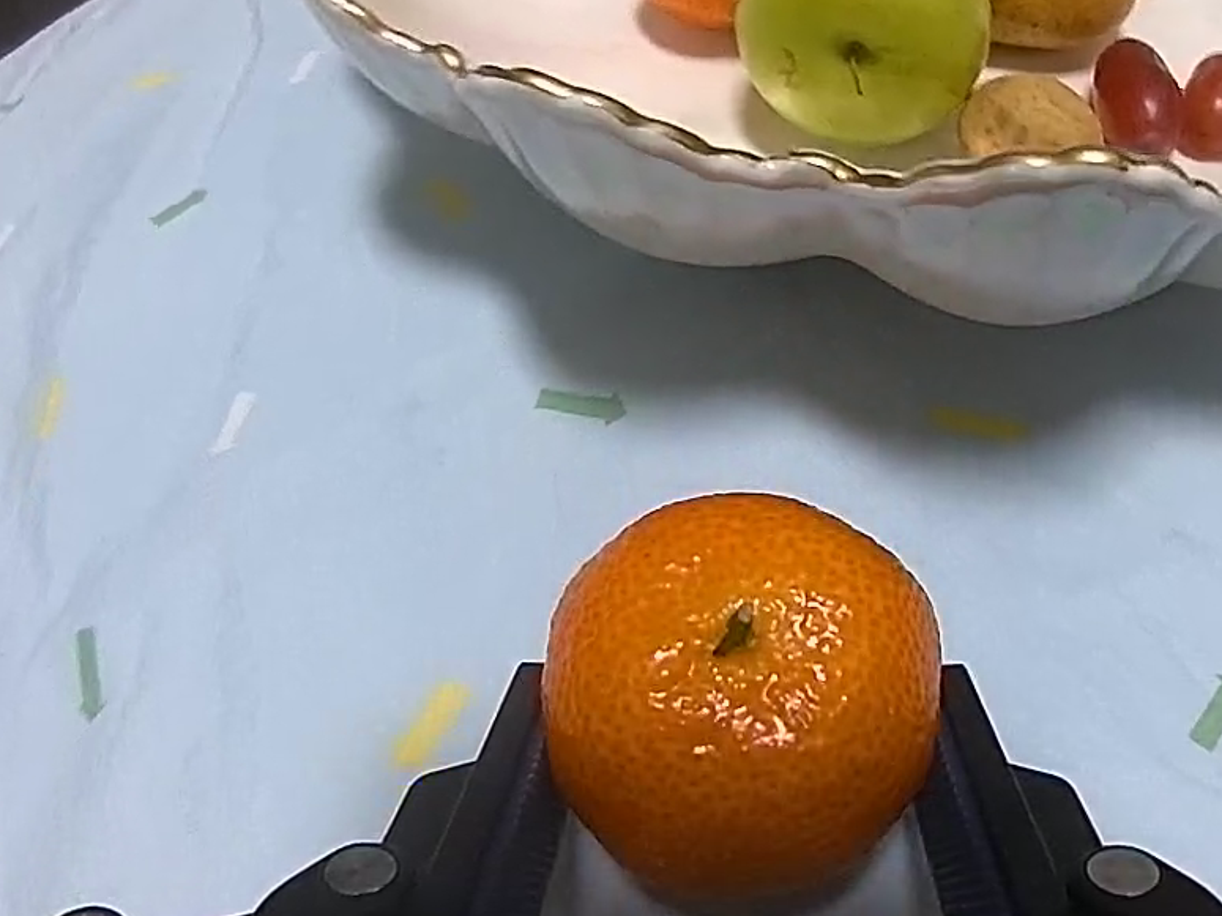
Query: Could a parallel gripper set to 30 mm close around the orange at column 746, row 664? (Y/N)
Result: N
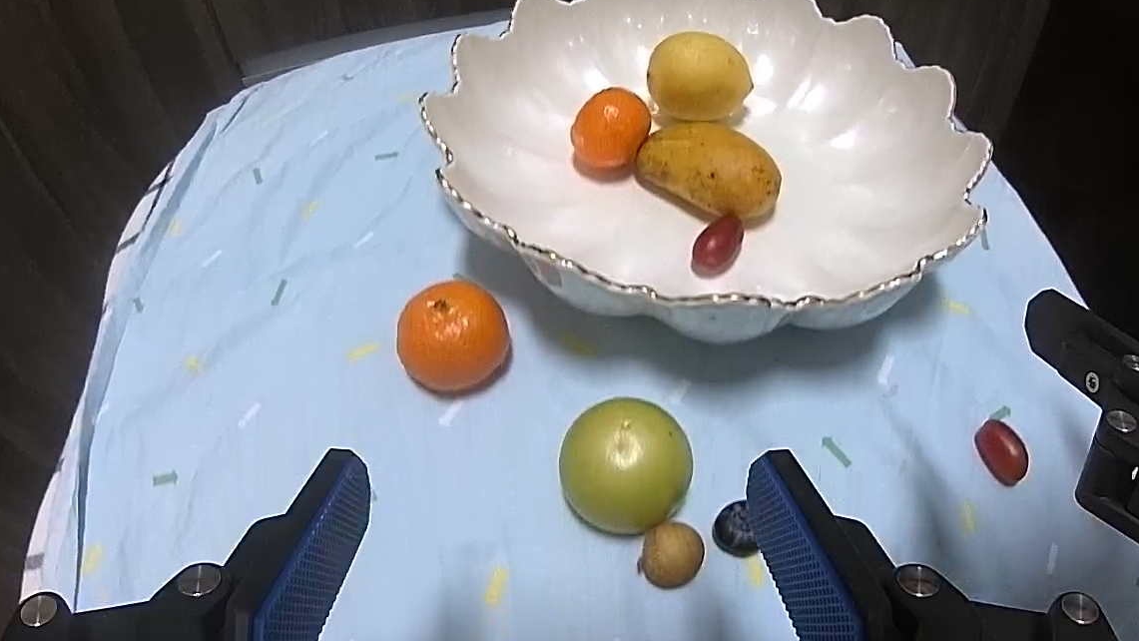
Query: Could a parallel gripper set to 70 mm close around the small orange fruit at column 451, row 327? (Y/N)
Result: Y
